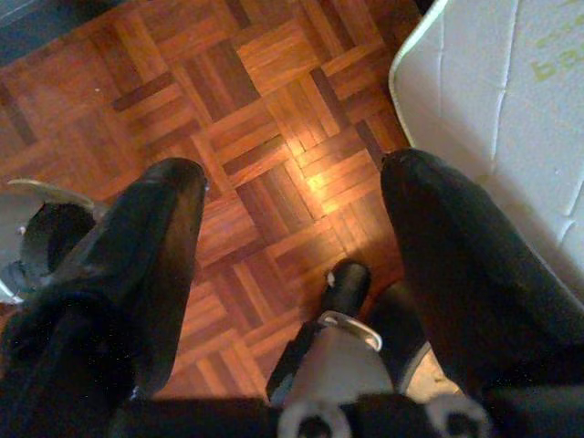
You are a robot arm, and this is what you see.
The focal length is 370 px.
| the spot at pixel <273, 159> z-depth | 66.8 centimetres |
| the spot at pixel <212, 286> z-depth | 68.1 centimetres |
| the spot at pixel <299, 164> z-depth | 66.9 centimetres |
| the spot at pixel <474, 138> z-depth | 45.7 centimetres |
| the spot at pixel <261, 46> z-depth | 65.6 centimetres |
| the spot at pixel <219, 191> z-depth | 67.1 centimetres |
